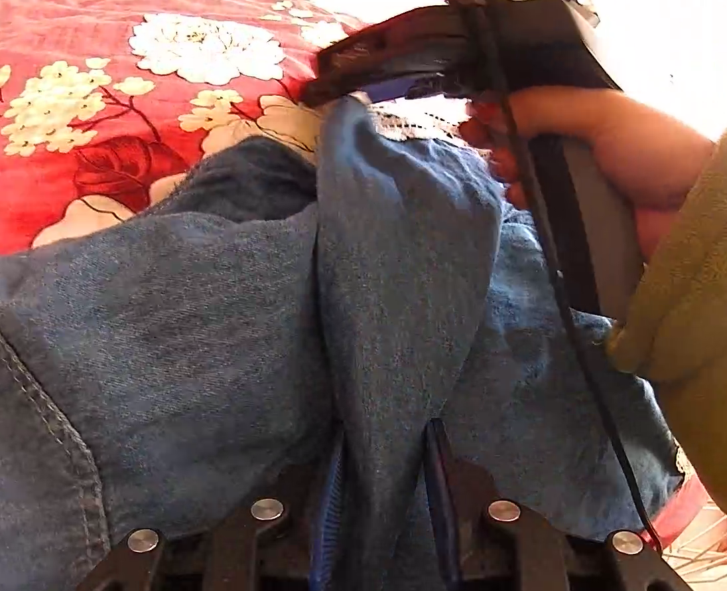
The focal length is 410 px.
Q1. Depth-wise, point <674, 48> or point <45, 200>: which comes first?
A) point <674, 48>
B) point <45, 200>
A1. B

Q2. Find the depth of point <75, 433>.
A) 6.8 cm
B) 4.5 cm
A2. A

Q3. Estimate how far from the lens point <119, 471> is.
A) 14.9 cm
B) 7.1 cm
A3. B

